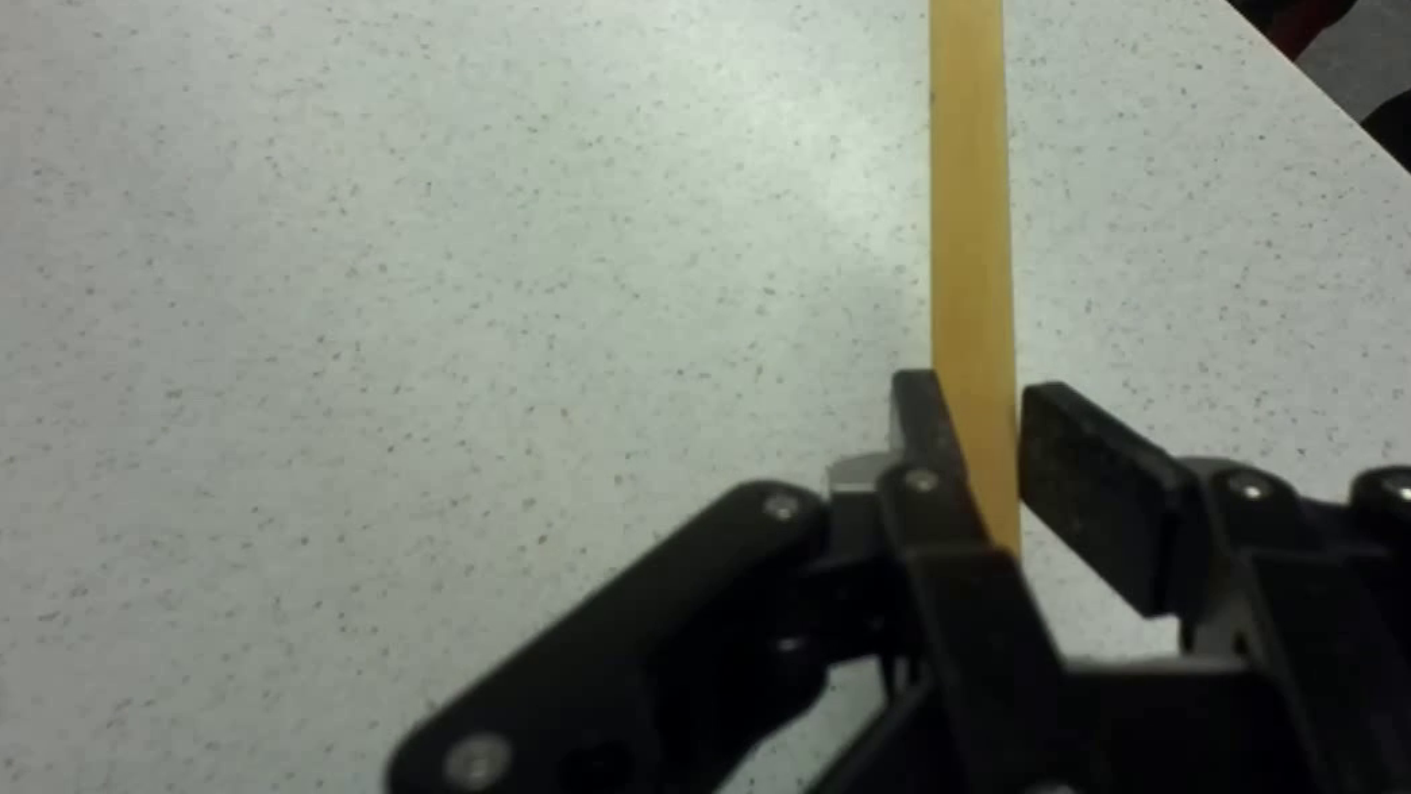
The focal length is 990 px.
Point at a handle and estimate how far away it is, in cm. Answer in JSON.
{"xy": [971, 161], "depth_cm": 17.1}
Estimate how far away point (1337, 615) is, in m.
0.094
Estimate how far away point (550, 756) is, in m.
0.083
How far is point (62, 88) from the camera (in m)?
0.280
